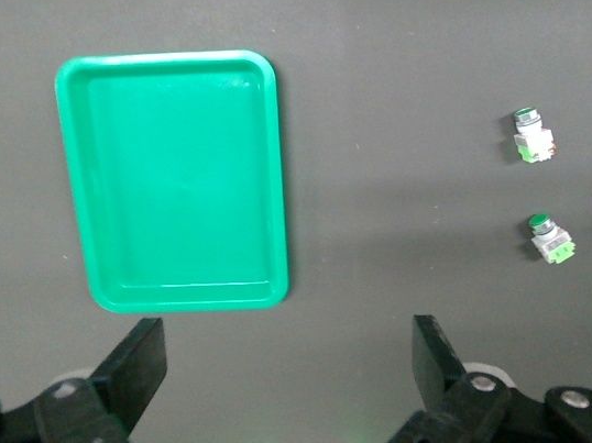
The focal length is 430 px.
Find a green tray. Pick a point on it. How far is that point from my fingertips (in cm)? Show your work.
Where the fingertips would meet: at (290, 344), depth ≈ 16.4 cm
Green tray: at (171, 134), depth ≈ 54.4 cm
Forward = object depth - fingertip depth = 54.4 - 16.4 = 38.0 cm
Right of the fingertips ≈ -17.6 cm
Down from the fingertips ≈ -12.5 cm
Straight-line distance = sqrt(forward^2 + right^2 + down^2) = sqrt(38.0^2 + (-17.6)^2 + (-12.5)^2) = 43.7 cm
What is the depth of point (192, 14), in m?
0.512
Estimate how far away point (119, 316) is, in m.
0.602
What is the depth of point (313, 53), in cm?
52.1
